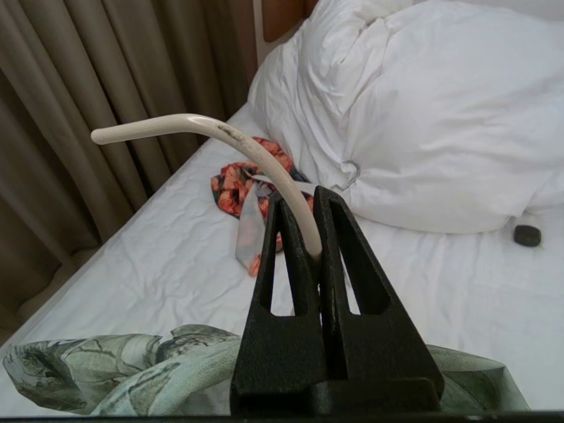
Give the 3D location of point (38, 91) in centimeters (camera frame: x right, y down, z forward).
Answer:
(-88.8, -43.6, 135.6)

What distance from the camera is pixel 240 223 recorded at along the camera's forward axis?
1.036 meters

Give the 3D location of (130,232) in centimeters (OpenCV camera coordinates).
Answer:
(-43.5, 5.9, 107.8)

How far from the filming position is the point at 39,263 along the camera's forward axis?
1.701m

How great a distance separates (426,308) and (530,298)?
229 mm

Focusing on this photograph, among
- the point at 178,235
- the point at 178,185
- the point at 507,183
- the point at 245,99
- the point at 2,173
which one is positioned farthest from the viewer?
the point at 245,99

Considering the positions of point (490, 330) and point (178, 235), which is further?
point (178, 235)

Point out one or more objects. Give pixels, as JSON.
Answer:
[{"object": "shirt", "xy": [136, 365]}]

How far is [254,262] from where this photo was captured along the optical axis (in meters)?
0.944

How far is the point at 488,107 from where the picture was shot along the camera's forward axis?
85.0 cm

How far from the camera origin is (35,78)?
4.340 feet

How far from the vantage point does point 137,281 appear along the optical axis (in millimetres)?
958

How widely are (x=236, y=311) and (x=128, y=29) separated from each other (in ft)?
4.485

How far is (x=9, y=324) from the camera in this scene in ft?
5.180

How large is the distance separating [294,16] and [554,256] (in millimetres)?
1279

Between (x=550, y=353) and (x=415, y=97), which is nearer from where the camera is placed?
(x=550, y=353)

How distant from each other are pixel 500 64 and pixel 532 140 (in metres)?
0.189

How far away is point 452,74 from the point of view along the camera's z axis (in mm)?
870
